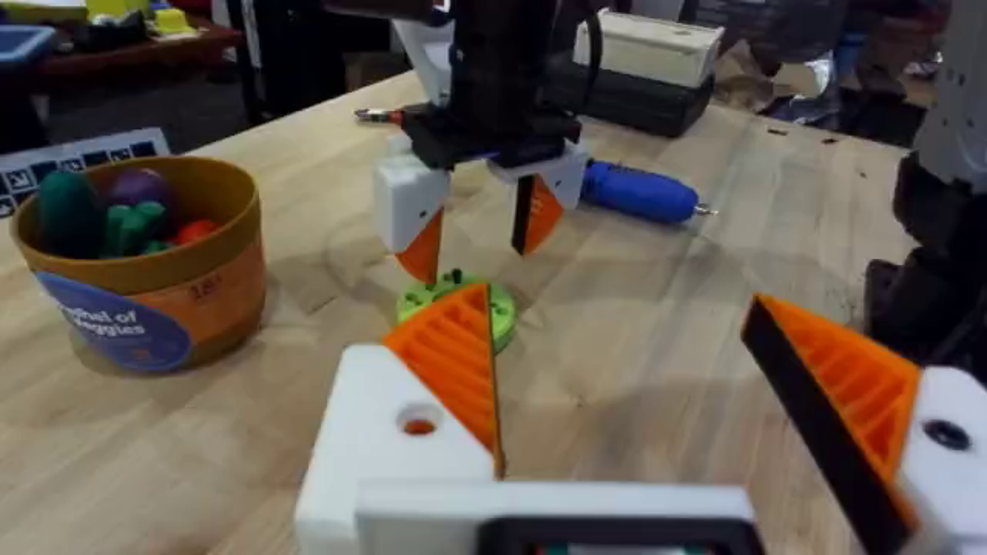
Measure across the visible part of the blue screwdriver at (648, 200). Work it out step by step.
Real size ~ 4.4 cm
Opposite edges: (644, 218), (655, 175)
Size in pixels = sqrt((655 - 644)**2 + (218 - 175)**2) = 44 px
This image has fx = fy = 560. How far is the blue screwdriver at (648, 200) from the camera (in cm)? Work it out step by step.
Depth = focal length * real size / size in pixels = 560 * 4.4 / 44 = 56.0 cm
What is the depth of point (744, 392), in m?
0.40
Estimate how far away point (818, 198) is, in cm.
65.6
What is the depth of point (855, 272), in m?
0.53
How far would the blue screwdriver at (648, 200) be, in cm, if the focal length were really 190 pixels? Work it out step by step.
Depth = focal length * real size / size in pixels = 190 * 4.4 / 44 = 19.0 cm
